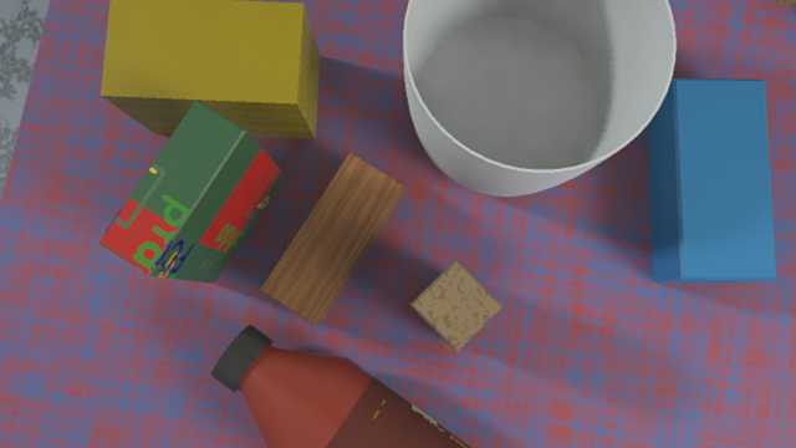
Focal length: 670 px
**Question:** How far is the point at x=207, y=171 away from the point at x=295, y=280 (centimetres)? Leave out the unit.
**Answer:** 8.0

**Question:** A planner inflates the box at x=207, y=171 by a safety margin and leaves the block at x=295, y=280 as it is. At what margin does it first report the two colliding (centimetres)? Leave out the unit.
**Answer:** 2.8

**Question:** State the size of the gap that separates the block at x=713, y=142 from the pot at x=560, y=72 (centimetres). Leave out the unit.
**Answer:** 2.3

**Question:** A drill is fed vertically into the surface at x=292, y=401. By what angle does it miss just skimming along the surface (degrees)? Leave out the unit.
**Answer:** 61

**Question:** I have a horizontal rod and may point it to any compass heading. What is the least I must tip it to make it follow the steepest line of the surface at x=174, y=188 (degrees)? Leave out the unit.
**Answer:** 0

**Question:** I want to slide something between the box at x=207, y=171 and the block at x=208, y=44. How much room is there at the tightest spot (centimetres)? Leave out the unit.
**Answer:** 0.8

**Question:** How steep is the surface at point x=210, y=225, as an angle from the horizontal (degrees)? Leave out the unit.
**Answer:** 90

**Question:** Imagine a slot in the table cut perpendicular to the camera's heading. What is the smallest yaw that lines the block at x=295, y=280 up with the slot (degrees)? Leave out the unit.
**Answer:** 58

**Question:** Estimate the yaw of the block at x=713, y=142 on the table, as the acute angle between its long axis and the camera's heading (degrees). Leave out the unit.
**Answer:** 2

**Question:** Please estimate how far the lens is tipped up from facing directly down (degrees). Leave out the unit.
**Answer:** 7

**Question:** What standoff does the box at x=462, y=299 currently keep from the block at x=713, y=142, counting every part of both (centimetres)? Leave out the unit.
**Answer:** 9.2

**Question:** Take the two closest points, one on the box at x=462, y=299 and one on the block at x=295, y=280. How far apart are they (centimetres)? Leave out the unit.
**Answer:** 3.4

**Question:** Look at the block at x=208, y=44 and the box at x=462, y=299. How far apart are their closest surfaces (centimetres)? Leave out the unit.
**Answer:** 10.0

